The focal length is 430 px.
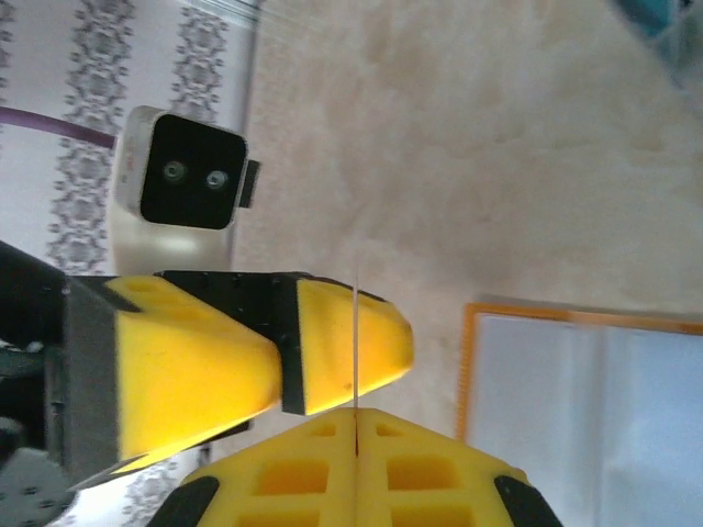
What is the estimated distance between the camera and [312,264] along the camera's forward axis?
41.8 cm

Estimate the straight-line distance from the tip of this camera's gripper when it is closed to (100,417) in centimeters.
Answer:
6.4

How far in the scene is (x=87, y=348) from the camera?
112mm

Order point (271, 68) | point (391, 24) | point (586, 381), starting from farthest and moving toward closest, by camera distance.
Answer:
point (271, 68)
point (391, 24)
point (586, 381)

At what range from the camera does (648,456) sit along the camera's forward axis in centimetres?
15.3

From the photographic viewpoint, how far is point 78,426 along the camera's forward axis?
0.114 meters

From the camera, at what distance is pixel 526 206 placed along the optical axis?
0.715 ft

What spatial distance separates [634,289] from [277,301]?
0.148 m

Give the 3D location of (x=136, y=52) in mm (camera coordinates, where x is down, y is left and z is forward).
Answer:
(-317, 315, 627)

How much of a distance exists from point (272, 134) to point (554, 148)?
415mm

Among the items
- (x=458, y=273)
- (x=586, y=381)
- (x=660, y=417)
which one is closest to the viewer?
(x=660, y=417)

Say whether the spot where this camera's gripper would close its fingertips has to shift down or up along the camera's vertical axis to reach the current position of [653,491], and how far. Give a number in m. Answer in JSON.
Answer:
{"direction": "down", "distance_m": 0.043}

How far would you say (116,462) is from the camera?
0.099 meters

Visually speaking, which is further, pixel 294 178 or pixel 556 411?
pixel 294 178

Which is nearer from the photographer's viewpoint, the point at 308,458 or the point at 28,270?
the point at 308,458

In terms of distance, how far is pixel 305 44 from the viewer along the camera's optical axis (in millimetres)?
487

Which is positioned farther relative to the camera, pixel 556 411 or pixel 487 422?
pixel 487 422

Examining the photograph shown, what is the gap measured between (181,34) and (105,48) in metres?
0.112

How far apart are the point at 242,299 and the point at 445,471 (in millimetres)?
136

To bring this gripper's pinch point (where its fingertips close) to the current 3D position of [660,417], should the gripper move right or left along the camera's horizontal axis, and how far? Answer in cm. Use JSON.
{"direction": "right", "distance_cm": 10.8}

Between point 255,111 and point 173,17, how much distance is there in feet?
0.665

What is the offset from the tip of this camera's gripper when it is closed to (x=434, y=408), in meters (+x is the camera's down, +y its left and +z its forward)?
(0.050, -0.049, 0.166)

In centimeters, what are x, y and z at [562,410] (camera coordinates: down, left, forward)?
(6.1, -9.0, 18.3)

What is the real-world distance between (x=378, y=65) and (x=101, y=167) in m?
0.463

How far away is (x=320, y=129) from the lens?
0.432m

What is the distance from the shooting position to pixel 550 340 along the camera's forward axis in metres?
0.192

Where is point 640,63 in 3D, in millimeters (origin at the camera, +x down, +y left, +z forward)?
(-85, -120, 177)
